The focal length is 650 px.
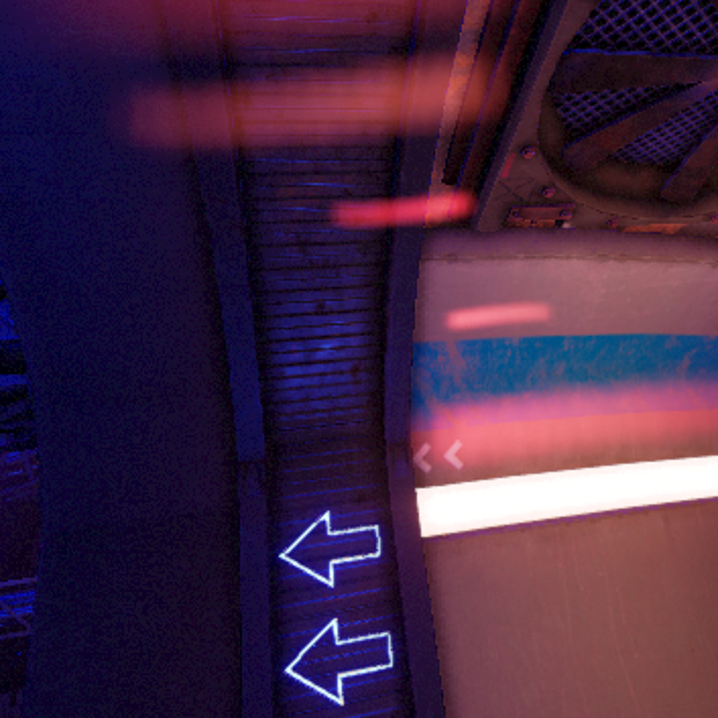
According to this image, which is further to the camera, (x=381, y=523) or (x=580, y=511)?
(x=580, y=511)

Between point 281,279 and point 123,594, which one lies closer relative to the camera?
point 281,279

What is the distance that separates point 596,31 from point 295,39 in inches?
117

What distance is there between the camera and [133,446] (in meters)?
9.97

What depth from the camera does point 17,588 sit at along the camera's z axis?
106 feet

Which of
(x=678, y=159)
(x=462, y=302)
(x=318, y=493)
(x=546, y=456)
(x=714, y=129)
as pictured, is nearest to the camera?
(x=714, y=129)

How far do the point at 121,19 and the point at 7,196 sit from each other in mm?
2787

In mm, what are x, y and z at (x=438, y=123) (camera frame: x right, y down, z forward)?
(853, -2511, 6578)

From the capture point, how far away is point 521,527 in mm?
10884

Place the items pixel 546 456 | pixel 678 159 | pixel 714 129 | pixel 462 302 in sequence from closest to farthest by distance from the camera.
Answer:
1. pixel 714 129
2. pixel 678 159
3. pixel 462 302
4. pixel 546 456

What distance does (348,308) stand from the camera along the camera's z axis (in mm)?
9148

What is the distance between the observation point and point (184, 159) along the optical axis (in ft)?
25.4

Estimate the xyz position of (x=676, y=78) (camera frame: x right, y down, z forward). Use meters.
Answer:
(3.27, -2.88, 5.97)

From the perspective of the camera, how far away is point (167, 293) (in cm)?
909

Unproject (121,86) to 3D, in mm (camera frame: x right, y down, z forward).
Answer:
(-2425, -2866, 6888)

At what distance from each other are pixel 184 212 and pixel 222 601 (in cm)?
526

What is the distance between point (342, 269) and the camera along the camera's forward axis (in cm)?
867

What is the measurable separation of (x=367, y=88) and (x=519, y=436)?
6.59 metres

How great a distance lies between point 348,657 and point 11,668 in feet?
92.9

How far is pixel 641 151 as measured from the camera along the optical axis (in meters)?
7.80

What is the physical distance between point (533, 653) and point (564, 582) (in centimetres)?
117

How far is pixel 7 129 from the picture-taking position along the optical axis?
7.27 m

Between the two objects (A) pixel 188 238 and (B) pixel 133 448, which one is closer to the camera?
(A) pixel 188 238
